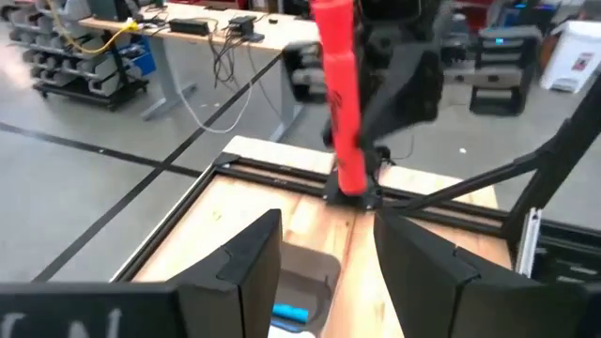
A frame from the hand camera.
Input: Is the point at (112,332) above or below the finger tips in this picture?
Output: below
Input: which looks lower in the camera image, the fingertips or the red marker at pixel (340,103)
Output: the fingertips
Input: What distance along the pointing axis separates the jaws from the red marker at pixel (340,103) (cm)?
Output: 7.6 centimetres
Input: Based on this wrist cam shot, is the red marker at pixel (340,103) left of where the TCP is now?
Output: no
